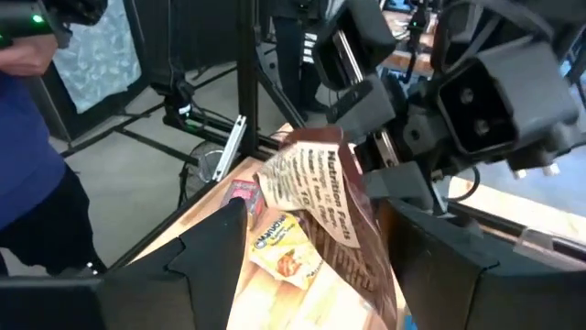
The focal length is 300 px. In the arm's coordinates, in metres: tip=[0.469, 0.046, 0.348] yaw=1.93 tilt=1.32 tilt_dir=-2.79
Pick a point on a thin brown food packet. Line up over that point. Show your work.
Thin brown food packet: pixel (330, 189)
Spot straight below the gripper: (320, 213)
Error right in the image ~ 0.002 m
Error up in the image ~ -0.001 m
Image right, in the arm's axes = (cos(yaw), sin(yaw)) = (cos(1.93), sin(1.93)) = (-0.352, 0.936)
Image up, in the arm's axes = (-sin(yaw), cos(yaw)) = (-0.936, -0.352)
Move = error right * image right + error up * image up = 0.002 * (-0.352, 0.936) + (-0.001) * (-0.936, -0.352) = (0.000, 0.002) m
New position = tip + move = (0.469, 0.046) + (0.000, 0.002) = (0.469, 0.048) m
Distance to move = sqrt(0.000**2 + 0.002**2) = 0.002 m
Lined up to begin with (within 0.02 m)? 0.002 < 0.02, so yes
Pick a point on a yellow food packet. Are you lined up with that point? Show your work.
Yellow food packet: pixel (284, 252)
Spot straight below the gripper: (320, 213)
Error right in the image ~ -0.014 m
Error up in the image ~ 0.221 m (measured parallel to the ground, though from here the point appears below the landing spot)
Image right, in the arm's axes = (cos(yaw), sin(yaw)) = (cos(1.93), sin(1.93)) = (-0.352, 0.936)
Image up, in the arm's axes = (-sin(yaw), cos(yaw)) = (-0.936, -0.352)
Move = error right * image right + error up * image up = -0.014 * (-0.352, 0.936) + 0.221 * (-0.936, -0.352) = (-0.202, -0.091) m
New position = tip + move = (0.469, 0.046) + (-0.202, -0.091) = (0.267, -0.045) m
Distance to move = sqrt((-0.202)**2 + (-0.091)**2) = 0.222 m
Lined up (within 0.02 m)? 0.222 >= 0.02, so no
